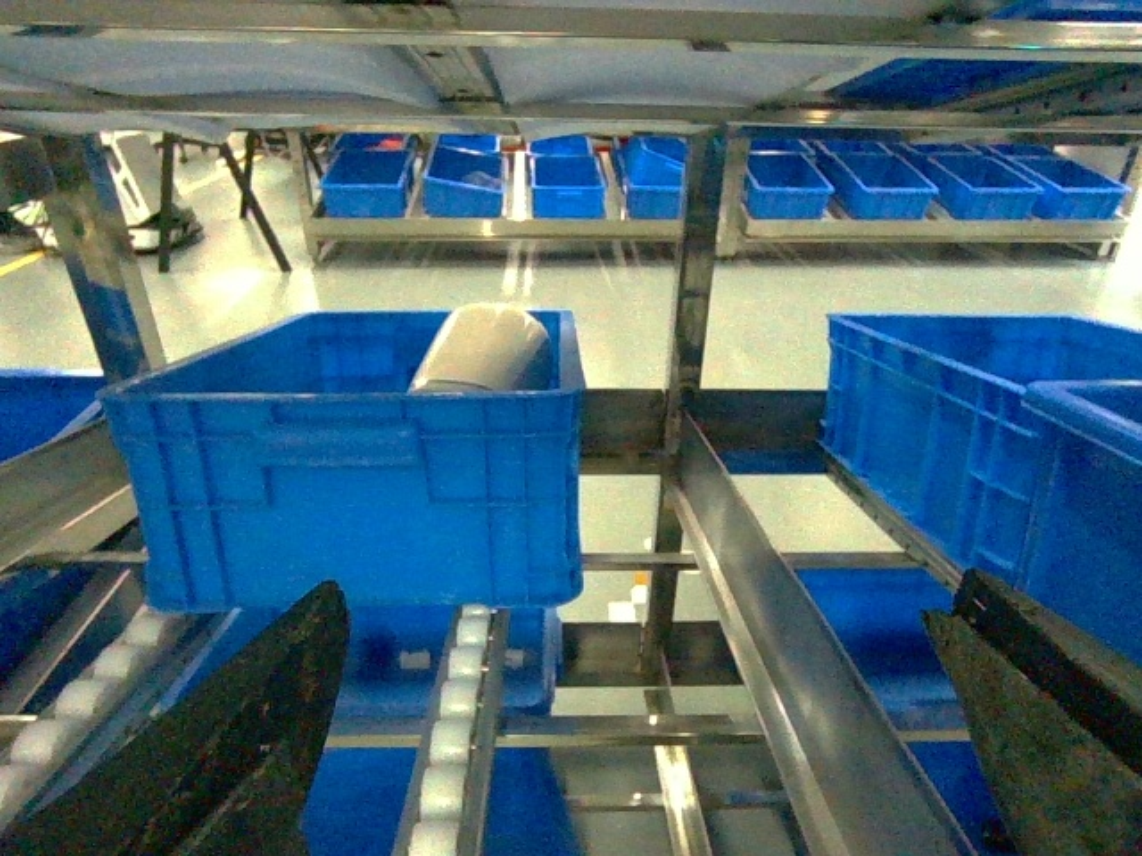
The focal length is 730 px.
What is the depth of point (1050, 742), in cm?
8.2
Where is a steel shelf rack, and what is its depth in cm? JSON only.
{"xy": [687, 305], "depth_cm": 85.0}
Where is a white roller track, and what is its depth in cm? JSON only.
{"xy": [457, 712], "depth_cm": 44.2}
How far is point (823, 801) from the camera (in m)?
0.402
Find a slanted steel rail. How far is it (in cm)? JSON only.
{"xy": [768, 626], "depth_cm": 52.1}
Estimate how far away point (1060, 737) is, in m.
0.080
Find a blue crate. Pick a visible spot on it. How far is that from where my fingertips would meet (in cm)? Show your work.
Where the fingertips would meet: pixel (650, 611), depth ≈ 10.0 cm
Blue crate: pixel (355, 464), depth ≈ 47.4 cm
Forward = object depth − fingertip depth = 47.4 − 10.0 = 37.4 cm
Right of the fingertips ≈ -16.0 cm
Down from the fingertips ≈ -1.2 cm
Straight-line distance = √(forward² + right² + down²) = √(37.4² + (-16.0)² + (-1.2)²) = 40.7 cm
